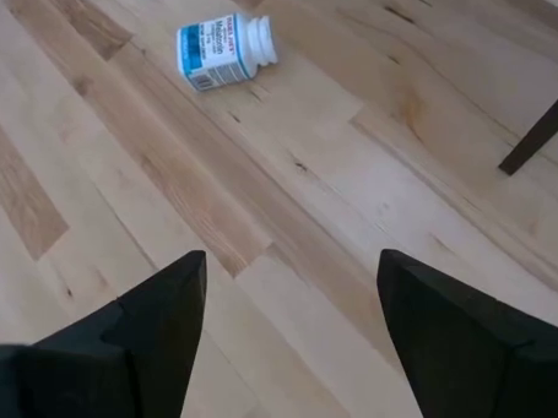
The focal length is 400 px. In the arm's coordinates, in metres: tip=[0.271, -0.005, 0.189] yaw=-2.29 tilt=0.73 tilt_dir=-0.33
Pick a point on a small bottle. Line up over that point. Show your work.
Small bottle: at (223, 44)
Spot straight below the gripper: (361, 306)
Offset right in the picture ≈ -0.092 m
Offset up in the picture ≈ 0.210 m
Picture right, in the arm's axes = (cos(yaw), sin(yaw)) = (cos(-2.29), sin(-2.29)) = (-0.659, -0.752)
Picture up, in the arm's axes = (-sin(yaw), cos(yaw)) = (0.752, -0.659)
Move = offset right * picture right + offset up * picture up = -0.092 * (-0.659, -0.752) + 0.210 * (0.752, -0.659) = (0.219, -0.069) m
Target = tip + move = (0.271, -0.005) + (0.219, -0.069) = (0.490, -0.074) m
Distance to move = sqrt(0.219^2 + (-0.069)^2) = 0.230 m
Lined up to begin with (within 0.02 m)? 0.230 >= 0.02, so no
